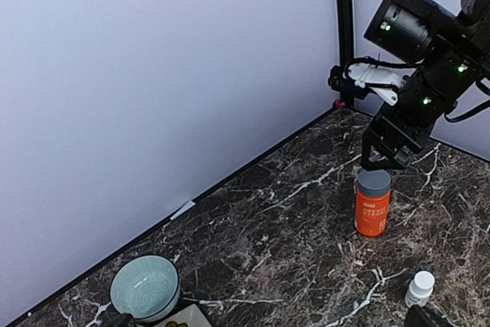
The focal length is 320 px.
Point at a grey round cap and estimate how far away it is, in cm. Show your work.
Position in the image: (372, 182)
Edges: (357, 182), (390, 183)
Size in the image = √((390 − 357)² + (183 − 182)²) = 33 px
Real size ≈ 5.0 cm
Depth = focal length × real size ÷ size in the image = 320 × 5.0 ÷ 33 = 48.5 cm
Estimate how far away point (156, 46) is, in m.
0.492
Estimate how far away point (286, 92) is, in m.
0.748
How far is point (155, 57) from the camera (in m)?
0.498
